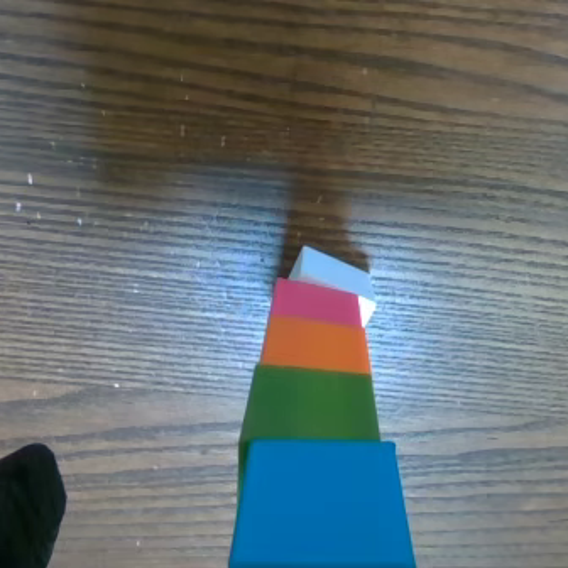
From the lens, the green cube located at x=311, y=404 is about 11cm away.
